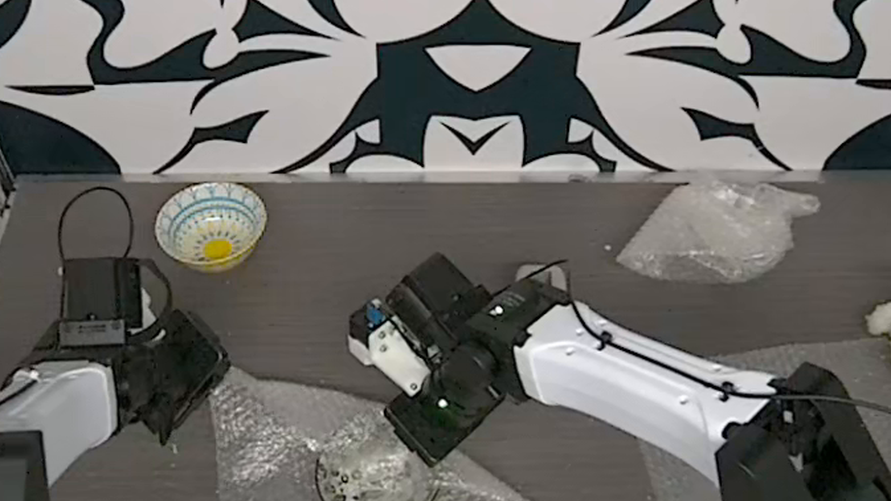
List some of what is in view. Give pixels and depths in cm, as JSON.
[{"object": "yellow centre patterned bowl", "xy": [213, 225], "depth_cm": 116.0}]
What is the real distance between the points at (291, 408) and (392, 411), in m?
0.14
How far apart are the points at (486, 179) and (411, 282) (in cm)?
49.2
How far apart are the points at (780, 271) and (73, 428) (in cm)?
75.2
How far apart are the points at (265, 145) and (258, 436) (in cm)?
41.3
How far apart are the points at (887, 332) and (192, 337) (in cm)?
70.8
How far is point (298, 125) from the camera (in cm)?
121.5
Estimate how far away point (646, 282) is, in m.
1.12
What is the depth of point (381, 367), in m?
0.89
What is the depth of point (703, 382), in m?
0.61
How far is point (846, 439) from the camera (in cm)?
58.5
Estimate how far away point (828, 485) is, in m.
0.60
